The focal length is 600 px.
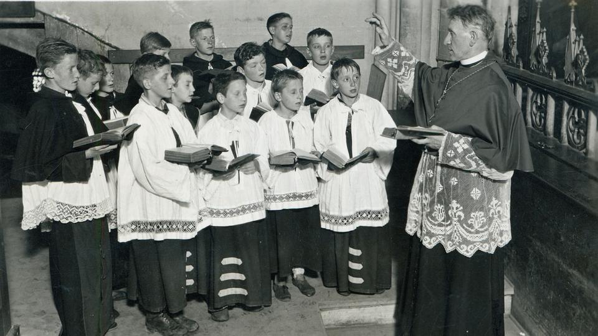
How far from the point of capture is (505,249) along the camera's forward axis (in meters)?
5.52

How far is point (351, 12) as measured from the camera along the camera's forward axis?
28.5 ft

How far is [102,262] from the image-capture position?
448 centimetres

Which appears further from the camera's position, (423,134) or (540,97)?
(540,97)

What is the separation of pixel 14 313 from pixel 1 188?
379 cm

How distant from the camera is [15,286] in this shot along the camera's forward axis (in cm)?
538

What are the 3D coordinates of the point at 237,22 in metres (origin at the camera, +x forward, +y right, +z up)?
(8.68, -0.90, 2.11)

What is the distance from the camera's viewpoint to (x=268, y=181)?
5.02 m

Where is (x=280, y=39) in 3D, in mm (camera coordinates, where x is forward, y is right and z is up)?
(6520, -207, 1400)

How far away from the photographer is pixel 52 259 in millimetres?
4309

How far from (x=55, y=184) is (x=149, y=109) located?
2.74ft

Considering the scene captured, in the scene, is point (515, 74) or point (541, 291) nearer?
point (541, 291)

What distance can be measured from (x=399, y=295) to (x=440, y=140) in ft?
6.51

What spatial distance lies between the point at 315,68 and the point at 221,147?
2241mm

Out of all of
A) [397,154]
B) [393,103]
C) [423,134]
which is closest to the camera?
[423,134]

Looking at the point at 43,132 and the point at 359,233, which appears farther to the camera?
the point at 359,233

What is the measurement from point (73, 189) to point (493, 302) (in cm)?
302

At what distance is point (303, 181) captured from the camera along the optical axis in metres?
5.11

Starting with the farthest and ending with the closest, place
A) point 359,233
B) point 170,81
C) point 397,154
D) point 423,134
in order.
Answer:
1. point 397,154
2. point 359,233
3. point 170,81
4. point 423,134

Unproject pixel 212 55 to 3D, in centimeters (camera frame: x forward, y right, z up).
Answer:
(636, -92, 119)

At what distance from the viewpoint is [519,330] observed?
5168mm

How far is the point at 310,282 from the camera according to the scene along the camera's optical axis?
556 cm

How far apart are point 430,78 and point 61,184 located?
2.69 metres
